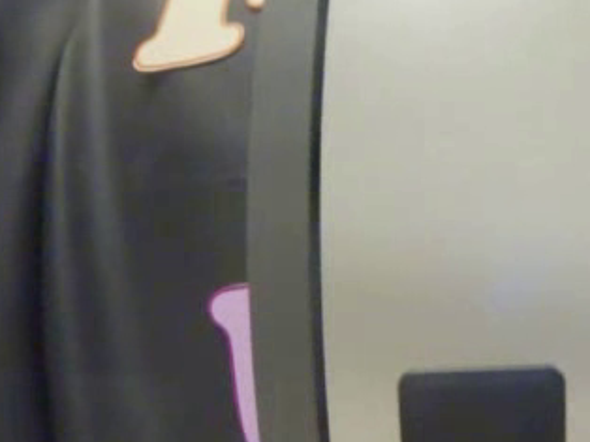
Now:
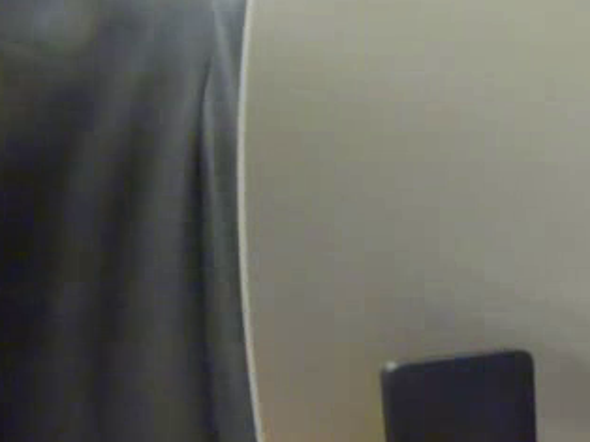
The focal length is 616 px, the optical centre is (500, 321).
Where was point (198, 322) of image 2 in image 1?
[33, 339]
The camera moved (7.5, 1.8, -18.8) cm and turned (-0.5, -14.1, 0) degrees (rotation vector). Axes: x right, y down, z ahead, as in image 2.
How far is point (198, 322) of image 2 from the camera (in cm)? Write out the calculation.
Same point in image 1: (33, 339)
Lens distortion: too large to triangulate
Estimated depth ~ 91.1 cm
